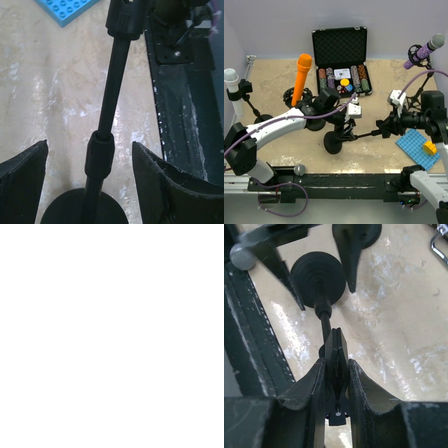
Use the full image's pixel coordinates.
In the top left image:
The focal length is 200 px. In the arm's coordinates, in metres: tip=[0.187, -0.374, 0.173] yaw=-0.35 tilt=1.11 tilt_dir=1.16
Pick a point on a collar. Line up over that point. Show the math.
Collar: pixel (100, 156)
Spot straight below the gripper: (87, 148)
Error right in the image ≈ 0.011 m
Error up in the image ≈ -0.006 m
Image right, in the arm's axes = (cos(yaw), sin(yaw)) = (cos(-0.35), sin(-0.35)) = (0.939, -0.343)
Image up, in the arm's axes = (-sin(yaw), cos(yaw)) = (0.343, 0.939)
Move = error right · image right + error up · image up = 0.011 · (0.939, -0.343) + (-0.006) · (0.343, 0.939) = (0.008, -0.009) m
New position = tip + move = (0.187, -0.374) + (0.008, -0.009) = (0.195, -0.383) m
Length of the move = √(0.008² + (-0.009)²) = 0.012 m
Lined up already (within 0.02 m)? 0.012 < 0.02, so yes
